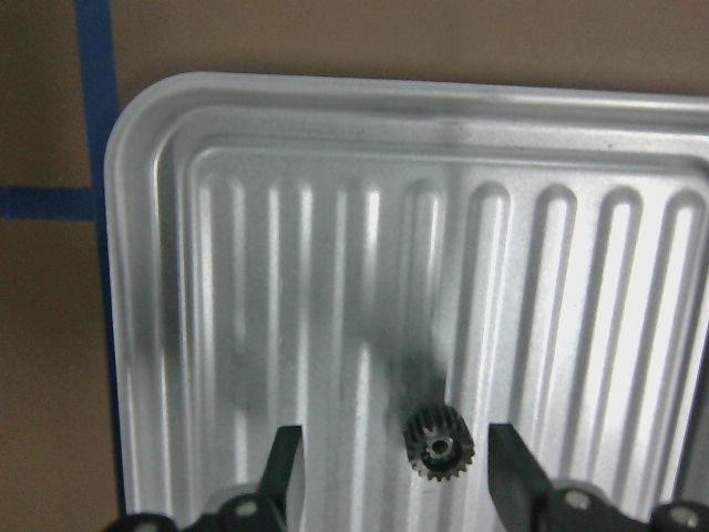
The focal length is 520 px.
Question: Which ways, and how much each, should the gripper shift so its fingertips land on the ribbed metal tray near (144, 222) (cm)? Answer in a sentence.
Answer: You'd move 7.5 cm to the left, 7.1 cm up and 0.2 cm forward.

